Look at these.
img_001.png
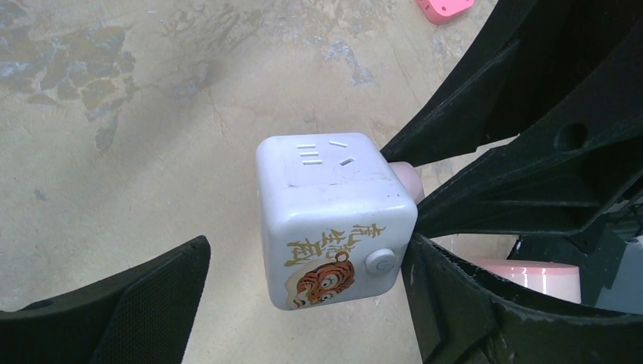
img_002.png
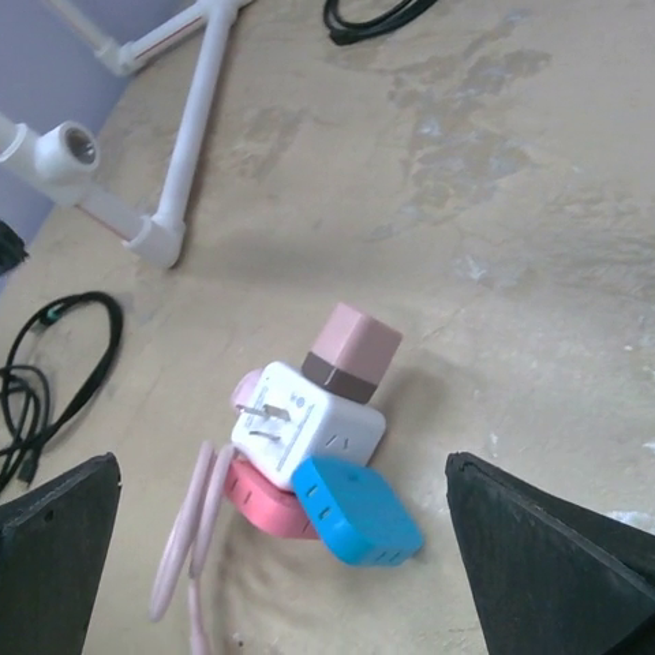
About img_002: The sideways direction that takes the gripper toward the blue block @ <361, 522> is right.
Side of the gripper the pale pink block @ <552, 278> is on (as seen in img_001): right
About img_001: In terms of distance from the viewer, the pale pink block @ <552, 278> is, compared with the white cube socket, farther.
